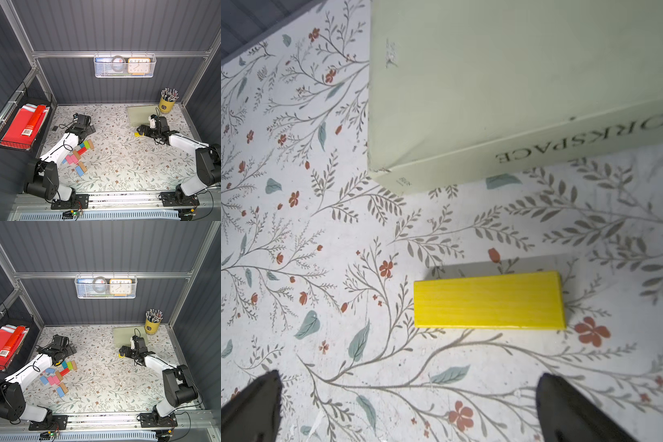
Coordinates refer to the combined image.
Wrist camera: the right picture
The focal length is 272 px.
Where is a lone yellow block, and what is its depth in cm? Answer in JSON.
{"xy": [487, 301], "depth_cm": 16.2}
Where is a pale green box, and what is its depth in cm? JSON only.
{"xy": [498, 79], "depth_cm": 15.5}
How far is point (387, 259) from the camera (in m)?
0.220
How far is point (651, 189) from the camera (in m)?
0.145
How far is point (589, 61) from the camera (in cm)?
13.3
